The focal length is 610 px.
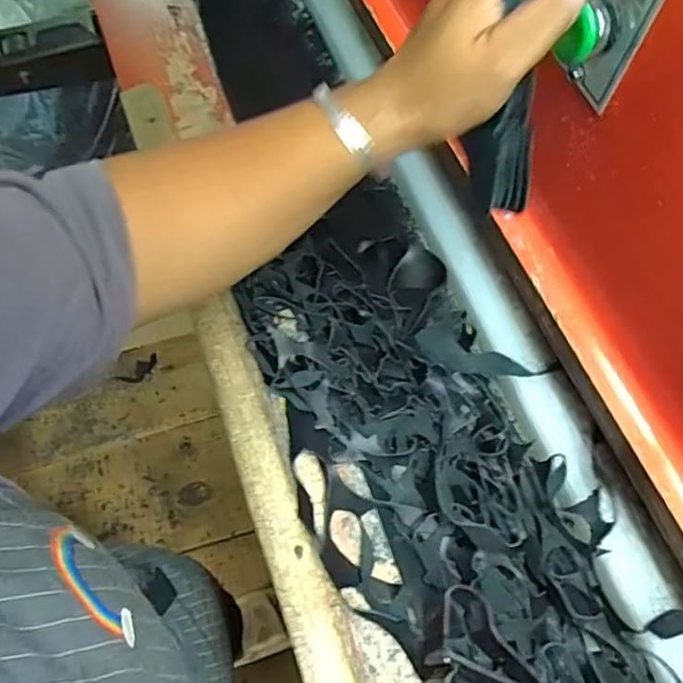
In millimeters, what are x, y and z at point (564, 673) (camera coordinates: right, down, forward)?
(158, 235, 439)

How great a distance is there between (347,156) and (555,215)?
0.19 meters

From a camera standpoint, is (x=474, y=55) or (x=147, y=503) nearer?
(x=474, y=55)

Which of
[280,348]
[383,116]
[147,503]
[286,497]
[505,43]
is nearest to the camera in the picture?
[505,43]

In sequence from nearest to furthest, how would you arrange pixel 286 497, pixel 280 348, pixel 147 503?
1. pixel 286 497
2. pixel 280 348
3. pixel 147 503

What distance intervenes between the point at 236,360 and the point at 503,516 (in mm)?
238

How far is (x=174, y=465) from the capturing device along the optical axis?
132.8cm

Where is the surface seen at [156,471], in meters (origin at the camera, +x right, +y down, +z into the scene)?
(-0.406, 0.285, 1.312)

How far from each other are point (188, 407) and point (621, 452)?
1.11m

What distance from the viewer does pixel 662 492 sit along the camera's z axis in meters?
0.41

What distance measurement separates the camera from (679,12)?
12.32 inches

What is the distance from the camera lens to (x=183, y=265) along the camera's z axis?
36.3cm

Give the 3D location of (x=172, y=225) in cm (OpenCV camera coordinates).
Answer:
(-9.7, -6.7, 34.6)

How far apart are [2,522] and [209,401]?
1.19 meters

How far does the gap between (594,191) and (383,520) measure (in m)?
0.28

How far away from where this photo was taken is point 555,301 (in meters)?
0.47

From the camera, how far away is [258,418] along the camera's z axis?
1.504ft

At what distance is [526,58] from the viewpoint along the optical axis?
29.2 centimetres

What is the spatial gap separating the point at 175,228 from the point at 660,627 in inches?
16.33

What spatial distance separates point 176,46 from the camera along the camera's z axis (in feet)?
2.17

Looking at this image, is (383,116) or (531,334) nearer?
(383,116)

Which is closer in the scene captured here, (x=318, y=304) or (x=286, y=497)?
(x=286, y=497)

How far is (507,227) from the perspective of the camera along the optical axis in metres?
0.50
